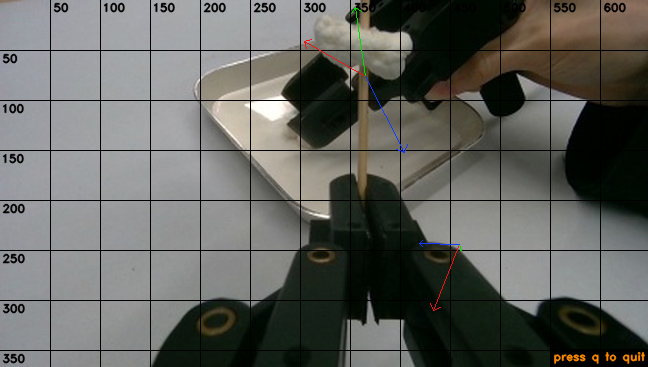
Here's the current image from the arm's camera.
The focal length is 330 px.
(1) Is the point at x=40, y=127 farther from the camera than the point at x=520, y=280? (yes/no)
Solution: Yes
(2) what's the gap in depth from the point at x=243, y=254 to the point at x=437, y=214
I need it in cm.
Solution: Around 2.9 cm deeper.
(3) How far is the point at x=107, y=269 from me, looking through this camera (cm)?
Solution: The depth is 14.5 cm.
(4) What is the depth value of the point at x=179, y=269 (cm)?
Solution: Its depth is about 14.9 cm.
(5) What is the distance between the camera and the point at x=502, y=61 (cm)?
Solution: It's roughly 16.5 cm from the lens.
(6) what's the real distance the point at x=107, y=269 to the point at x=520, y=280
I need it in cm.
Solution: roughly 19.3 cm
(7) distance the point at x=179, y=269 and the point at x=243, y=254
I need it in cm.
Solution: Just about 2.9 cm.
